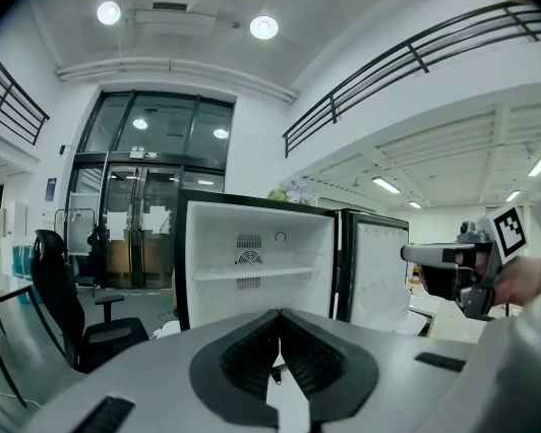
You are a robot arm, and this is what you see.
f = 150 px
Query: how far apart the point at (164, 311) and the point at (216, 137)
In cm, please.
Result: Roughly 367.6 cm in a straight line.
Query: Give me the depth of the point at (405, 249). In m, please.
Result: The depth is 0.172 m.
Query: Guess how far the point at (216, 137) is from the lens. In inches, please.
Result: 135.3 in from the camera.
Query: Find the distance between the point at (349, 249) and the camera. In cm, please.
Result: About 38.6 cm.
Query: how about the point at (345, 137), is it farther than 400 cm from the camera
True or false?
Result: false
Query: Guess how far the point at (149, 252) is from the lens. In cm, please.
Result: Depth: 258.3 cm.
